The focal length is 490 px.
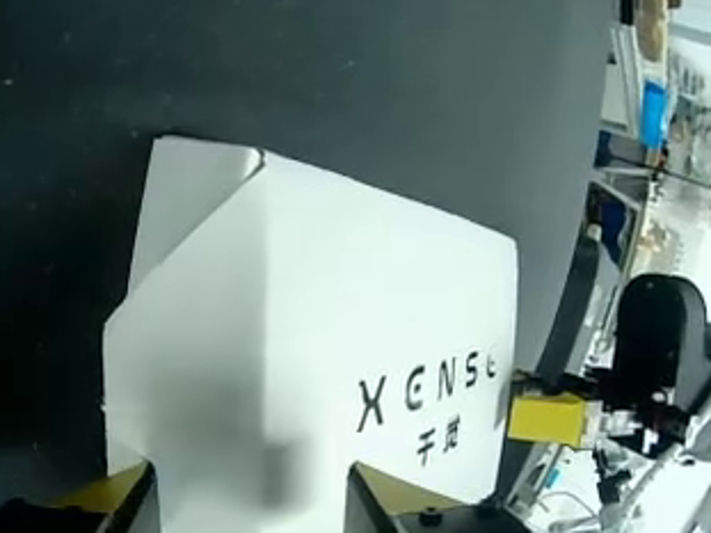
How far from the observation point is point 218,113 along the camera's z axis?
0.134 meters

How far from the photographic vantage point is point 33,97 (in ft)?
0.290

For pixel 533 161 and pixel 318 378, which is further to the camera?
pixel 533 161

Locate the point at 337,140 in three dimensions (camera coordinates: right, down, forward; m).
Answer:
(-0.006, -0.048, 0.181)

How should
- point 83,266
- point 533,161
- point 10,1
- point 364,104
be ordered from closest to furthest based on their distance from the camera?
point 10,1
point 83,266
point 364,104
point 533,161

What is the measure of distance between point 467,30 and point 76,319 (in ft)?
0.796

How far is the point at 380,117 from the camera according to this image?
200 millimetres

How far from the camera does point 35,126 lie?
0.091 metres

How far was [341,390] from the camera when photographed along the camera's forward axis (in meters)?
0.135

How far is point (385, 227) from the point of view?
0.498 ft

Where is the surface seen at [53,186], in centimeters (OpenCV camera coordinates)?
(-7.2, -2.1, 9.9)

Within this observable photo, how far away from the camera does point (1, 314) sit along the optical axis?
0.094 m

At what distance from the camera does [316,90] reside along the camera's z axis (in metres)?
0.164

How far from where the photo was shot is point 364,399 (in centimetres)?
14.5

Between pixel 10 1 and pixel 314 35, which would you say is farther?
pixel 314 35

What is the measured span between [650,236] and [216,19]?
4.714 meters

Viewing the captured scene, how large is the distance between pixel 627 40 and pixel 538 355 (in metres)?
1.057

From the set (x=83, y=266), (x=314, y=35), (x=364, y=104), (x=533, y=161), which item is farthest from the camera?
(x=533, y=161)

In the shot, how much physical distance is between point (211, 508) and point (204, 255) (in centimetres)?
6.7

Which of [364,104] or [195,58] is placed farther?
[364,104]

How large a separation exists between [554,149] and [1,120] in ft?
1.521

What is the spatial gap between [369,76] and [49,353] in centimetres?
15.4

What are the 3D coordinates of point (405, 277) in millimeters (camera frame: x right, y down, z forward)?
(17, 4, 165)
